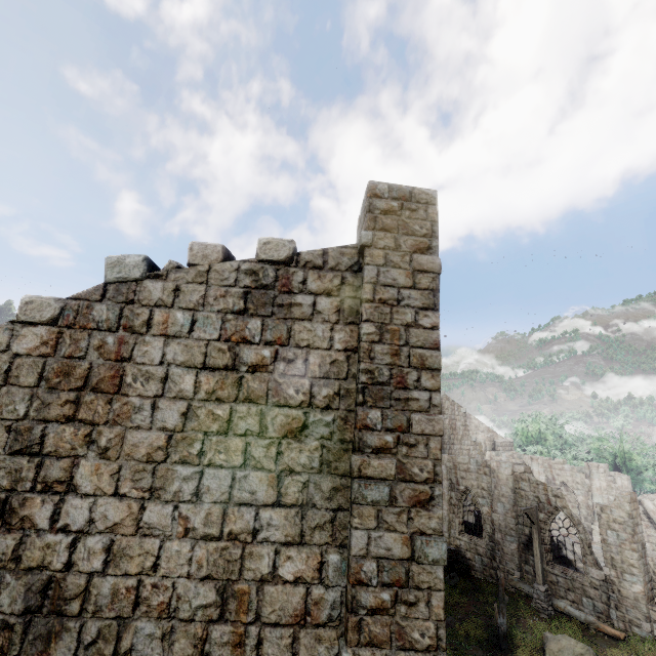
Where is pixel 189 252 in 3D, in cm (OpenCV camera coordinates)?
(-239, -130, 564)

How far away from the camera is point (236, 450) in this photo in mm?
4938

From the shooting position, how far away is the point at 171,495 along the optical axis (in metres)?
4.73

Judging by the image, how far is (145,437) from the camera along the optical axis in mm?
4891

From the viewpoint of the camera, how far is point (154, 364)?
5164 mm

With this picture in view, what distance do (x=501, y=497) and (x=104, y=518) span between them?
865 inches

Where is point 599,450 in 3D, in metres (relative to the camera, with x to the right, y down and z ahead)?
(29.34, 13.26, 35.50)

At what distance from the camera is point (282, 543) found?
4676 mm

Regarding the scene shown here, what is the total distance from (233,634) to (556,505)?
20114 millimetres

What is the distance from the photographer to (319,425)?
16.8 ft

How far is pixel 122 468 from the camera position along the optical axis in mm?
4766

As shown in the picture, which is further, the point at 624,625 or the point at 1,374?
the point at 624,625

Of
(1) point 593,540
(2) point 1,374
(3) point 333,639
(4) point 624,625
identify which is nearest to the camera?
(3) point 333,639

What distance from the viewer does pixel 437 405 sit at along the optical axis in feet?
16.6

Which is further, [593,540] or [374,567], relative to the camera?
[593,540]

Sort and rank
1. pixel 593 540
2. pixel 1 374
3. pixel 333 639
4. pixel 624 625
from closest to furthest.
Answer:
pixel 333 639
pixel 1 374
pixel 624 625
pixel 593 540

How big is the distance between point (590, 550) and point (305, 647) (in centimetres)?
1977

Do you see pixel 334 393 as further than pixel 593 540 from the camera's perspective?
No

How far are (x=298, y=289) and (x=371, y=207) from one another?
1954 millimetres

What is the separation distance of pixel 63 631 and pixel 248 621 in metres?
2.35

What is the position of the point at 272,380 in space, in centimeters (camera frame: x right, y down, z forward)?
(-89, 84, 523)

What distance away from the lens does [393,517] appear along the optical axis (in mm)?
4617

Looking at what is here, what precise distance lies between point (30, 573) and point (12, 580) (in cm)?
21
